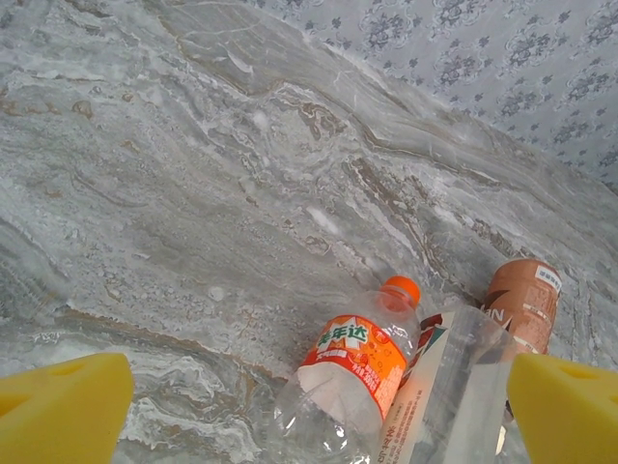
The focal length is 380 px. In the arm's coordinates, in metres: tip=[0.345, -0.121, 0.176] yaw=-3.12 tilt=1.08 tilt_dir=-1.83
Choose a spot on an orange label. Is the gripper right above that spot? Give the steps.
Orange label: at (351, 342)
Spot straight below the gripper: (191, 428)
Gap right in the image ~ 0.076 m
Gap up in the image ~ 0.045 m
Image right, in the arm's axes = (cos(yaw), sin(yaw)) = (cos(-3.12), sin(-3.12)) = (-1.000, -0.022)
Image up, in the arm's axes = (-sin(yaw), cos(yaw)) = (0.022, -1.000)
Move = gap right * image right + gap up * image up = 0.076 * (-1.000, -0.022) + 0.045 * (0.022, -1.000) = (-0.075, -0.047) m
Goal = tip + move = (0.345, -0.121) + (-0.075, -0.047) = (0.270, -0.168) m
Length of the move = sqrt((-0.075)**2 + (-0.047)**2) = 0.089 m
Lined up (within 0.02 m)? 0.089 >= 0.02, so no
